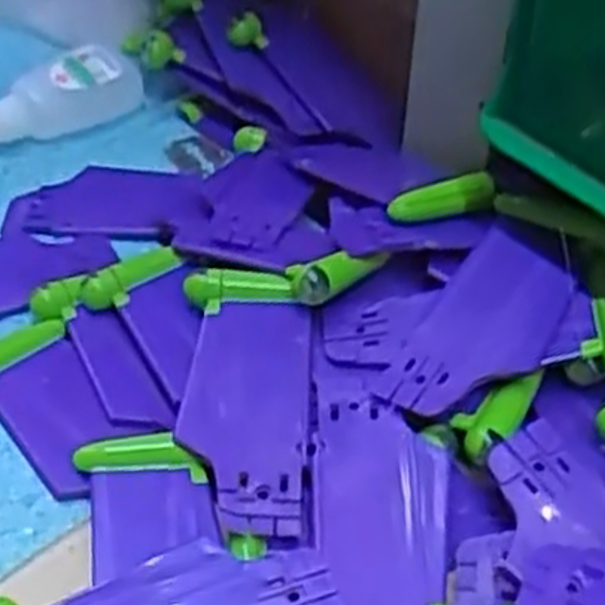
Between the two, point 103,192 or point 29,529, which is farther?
point 103,192

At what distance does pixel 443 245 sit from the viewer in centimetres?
34.3

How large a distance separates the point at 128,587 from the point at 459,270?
141mm

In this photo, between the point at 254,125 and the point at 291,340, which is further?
the point at 254,125

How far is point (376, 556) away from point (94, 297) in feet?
0.44

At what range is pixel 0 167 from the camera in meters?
0.42

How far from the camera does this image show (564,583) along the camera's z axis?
0.850 ft

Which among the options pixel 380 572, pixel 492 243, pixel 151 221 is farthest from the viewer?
pixel 151 221

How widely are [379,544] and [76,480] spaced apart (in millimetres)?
90

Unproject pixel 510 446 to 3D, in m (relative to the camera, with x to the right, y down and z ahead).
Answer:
(0.058, 0.040, 0.296)

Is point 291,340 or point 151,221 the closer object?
point 291,340

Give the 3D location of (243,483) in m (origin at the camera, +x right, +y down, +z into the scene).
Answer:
(-0.016, 0.050, 0.290)

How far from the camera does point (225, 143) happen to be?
0.43 metres

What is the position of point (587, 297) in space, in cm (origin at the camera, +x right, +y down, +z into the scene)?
(8.4, -0.1, 31.9)

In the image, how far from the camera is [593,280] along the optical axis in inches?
12.67

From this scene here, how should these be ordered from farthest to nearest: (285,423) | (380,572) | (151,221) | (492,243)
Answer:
1. (151,221)
2. (492,243)
3. (285,423)
4. (380,572)

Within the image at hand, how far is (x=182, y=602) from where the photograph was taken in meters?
0.27

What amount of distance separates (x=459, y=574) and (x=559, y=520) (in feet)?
0.10

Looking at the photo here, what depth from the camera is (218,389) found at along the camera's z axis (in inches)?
12.35

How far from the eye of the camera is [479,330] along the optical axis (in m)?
0.32

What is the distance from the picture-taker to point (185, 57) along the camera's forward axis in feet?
1.43

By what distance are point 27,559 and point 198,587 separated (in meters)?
0.06

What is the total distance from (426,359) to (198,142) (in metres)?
0.17
